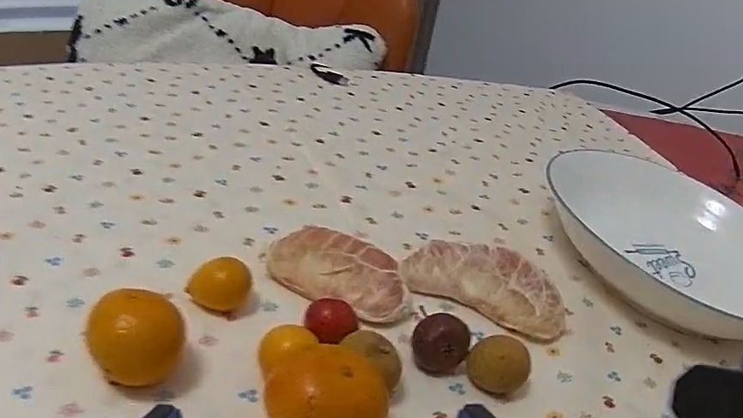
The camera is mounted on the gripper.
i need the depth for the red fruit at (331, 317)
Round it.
It's about 0.26 meters away.
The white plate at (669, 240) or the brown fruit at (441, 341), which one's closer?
That's the brown fruit.
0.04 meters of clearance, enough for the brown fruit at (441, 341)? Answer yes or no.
Yes
